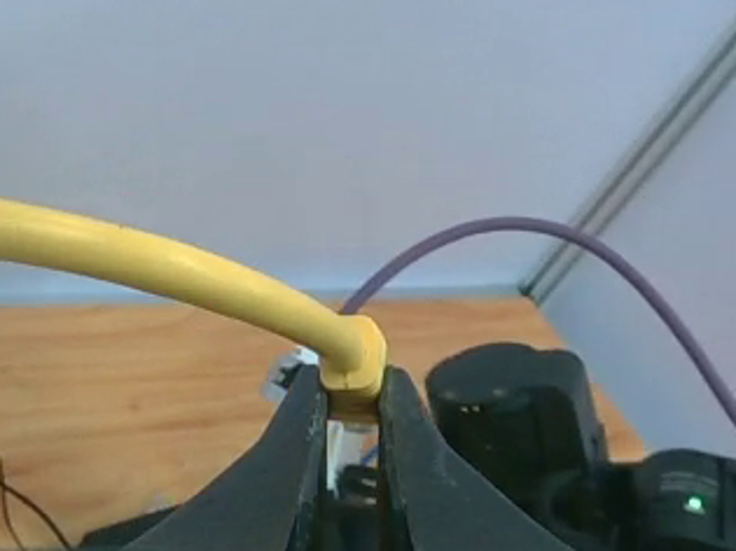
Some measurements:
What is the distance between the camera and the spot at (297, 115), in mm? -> Roughly 668 mm.
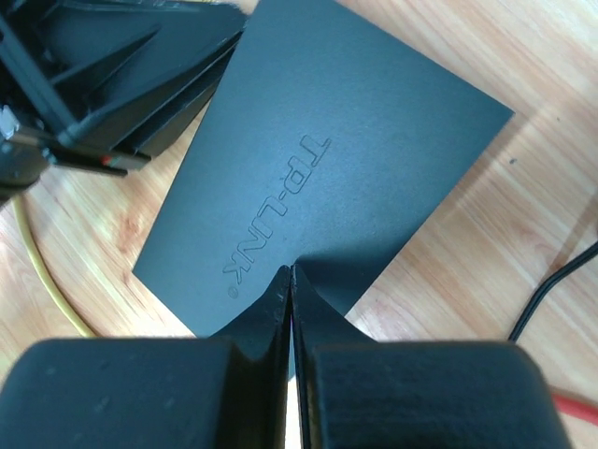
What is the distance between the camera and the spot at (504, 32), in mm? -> Roughly 125 mm.
